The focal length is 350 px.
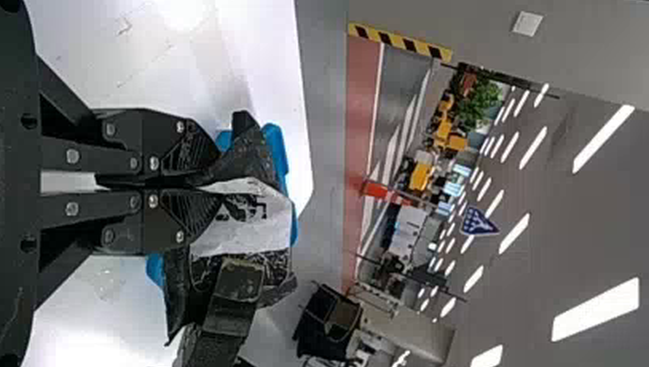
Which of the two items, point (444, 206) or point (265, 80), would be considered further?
point (444, 206)

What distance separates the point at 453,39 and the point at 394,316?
253.32 inches

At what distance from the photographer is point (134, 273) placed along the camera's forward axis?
0.418 metres

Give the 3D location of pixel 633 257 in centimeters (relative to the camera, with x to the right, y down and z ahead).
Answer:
(255.6, 61.4, 278.1)

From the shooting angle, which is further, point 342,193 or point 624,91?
point 342,193

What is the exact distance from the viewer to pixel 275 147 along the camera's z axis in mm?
480

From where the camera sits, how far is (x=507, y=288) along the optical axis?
205.62 inches

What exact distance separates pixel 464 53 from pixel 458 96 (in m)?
7.799

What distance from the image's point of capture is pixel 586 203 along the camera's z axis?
3947mm

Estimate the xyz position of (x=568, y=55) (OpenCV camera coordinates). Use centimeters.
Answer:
(144.0, -75.9, 198.7)

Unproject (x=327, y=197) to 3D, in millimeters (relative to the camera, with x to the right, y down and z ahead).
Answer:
(37, 150, 3860)

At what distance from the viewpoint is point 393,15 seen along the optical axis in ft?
7.666

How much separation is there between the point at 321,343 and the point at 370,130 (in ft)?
9.521

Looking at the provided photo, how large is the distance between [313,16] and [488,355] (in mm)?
5002

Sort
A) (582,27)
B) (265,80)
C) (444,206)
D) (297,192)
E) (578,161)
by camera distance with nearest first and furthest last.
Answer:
(265,80)
(297,192)
(582,27)
(578,161)
(444,206)

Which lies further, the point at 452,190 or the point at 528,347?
the point at 452,190

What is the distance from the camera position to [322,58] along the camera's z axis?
8.071 feet

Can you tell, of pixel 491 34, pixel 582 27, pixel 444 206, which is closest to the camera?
pixel 582 27

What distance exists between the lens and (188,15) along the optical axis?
35.3 centimetres

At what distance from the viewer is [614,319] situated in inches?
106.46

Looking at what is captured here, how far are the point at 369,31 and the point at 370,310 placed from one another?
21.011 ft

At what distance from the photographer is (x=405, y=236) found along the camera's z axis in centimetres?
812.5

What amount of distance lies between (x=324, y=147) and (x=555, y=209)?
361.3 centimetres
